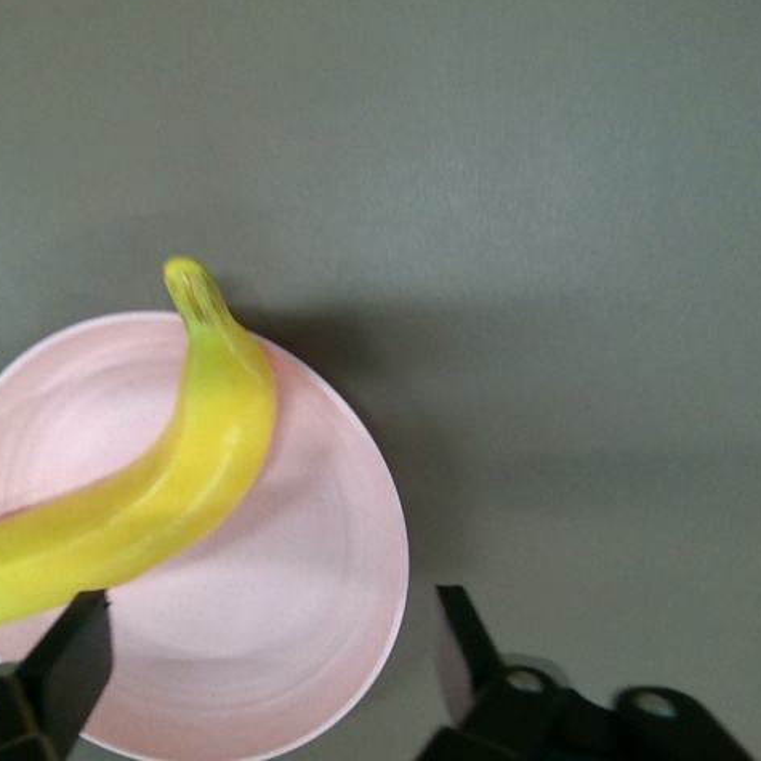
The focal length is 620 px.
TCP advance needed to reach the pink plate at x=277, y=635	4.0 in
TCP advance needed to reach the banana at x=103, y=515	3.0 in
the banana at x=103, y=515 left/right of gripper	left
